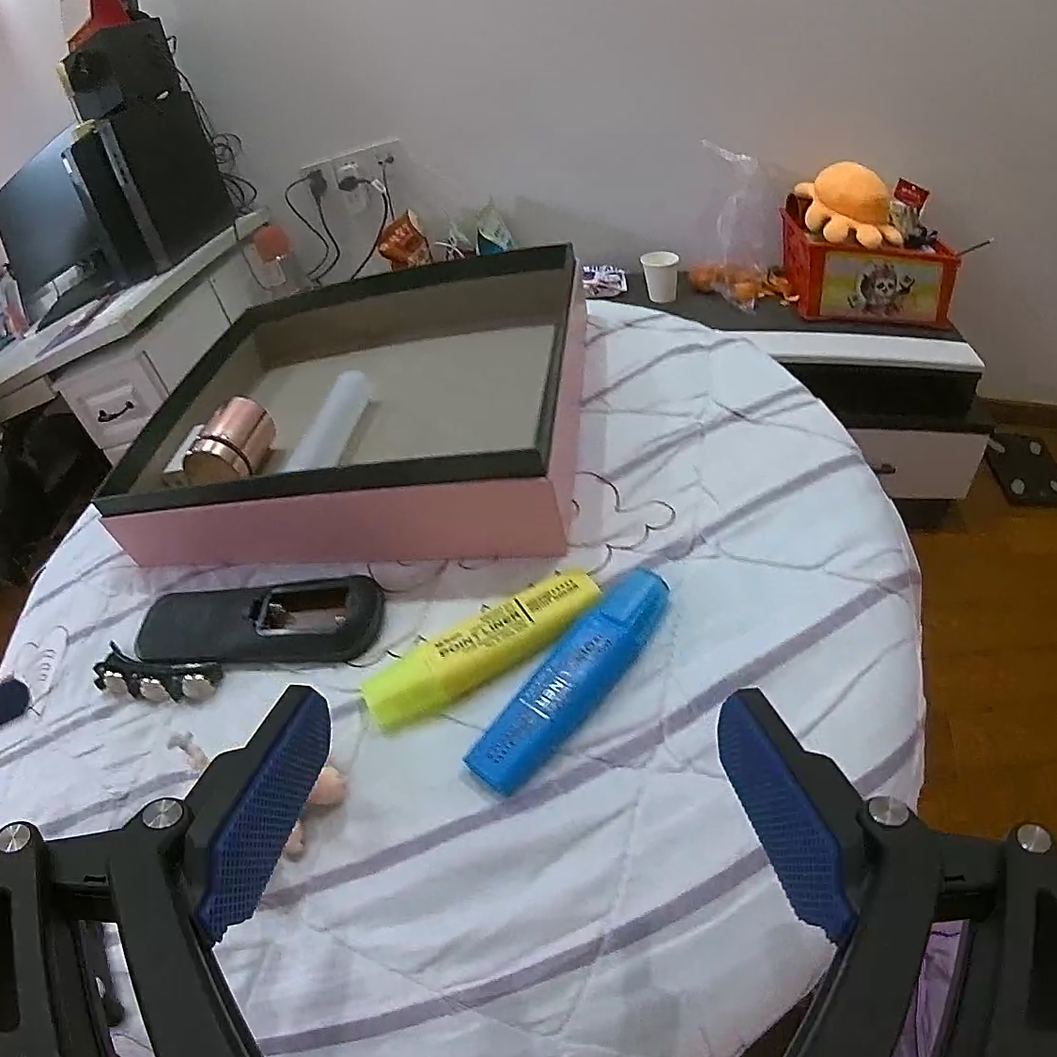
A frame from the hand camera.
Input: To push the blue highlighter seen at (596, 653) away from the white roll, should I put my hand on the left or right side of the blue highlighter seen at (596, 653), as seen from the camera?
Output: left
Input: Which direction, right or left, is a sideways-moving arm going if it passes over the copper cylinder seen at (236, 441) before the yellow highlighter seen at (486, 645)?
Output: right
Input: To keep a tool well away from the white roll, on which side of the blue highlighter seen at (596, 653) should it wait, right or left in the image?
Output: right
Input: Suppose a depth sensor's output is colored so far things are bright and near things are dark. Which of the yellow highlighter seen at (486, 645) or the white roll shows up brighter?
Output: the white roll
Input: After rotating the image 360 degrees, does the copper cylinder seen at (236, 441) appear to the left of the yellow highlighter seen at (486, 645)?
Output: yes
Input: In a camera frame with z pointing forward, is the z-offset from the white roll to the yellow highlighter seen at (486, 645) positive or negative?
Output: negative
